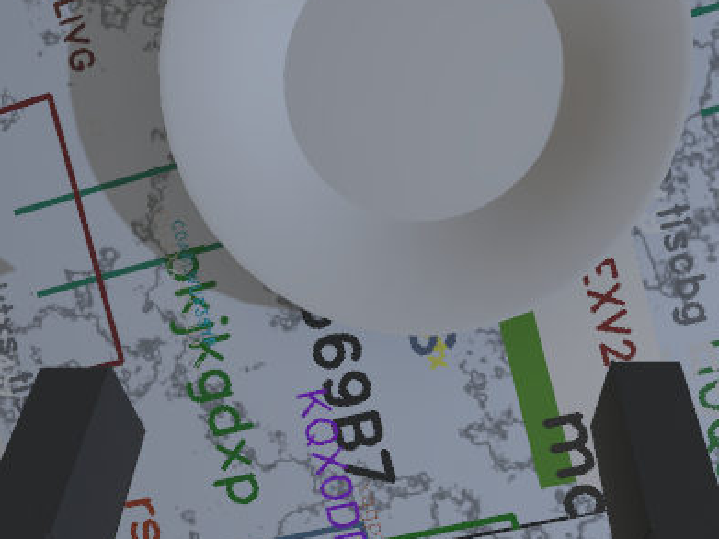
The estimated depth of the plate at <423, 124> from the camera is 22.4 cm.
The photo places the point at <159, 6> at a depth of 24.6 cm.
The depth of the point at <596, 135> is 20.6 cm.
In camera coordinates, the point at <383, 70> has a depth of 22.6 cm.
From the lens, the point at <464, 57> is about 22.0 cm away.
